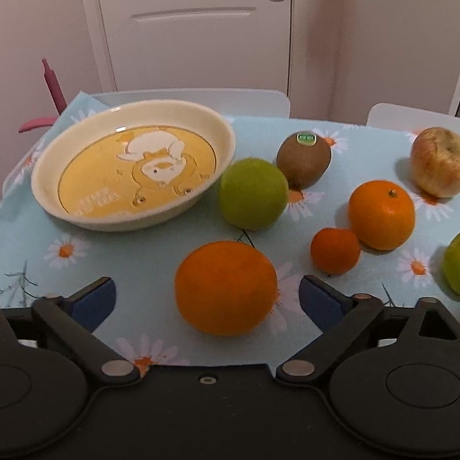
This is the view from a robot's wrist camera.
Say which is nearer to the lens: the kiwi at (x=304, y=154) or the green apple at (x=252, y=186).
the green apple

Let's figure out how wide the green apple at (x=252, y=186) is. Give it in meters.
0.051 m

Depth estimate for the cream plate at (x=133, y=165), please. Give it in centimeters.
30.3 cm

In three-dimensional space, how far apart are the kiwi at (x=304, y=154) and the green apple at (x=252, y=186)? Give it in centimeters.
7.8 cm

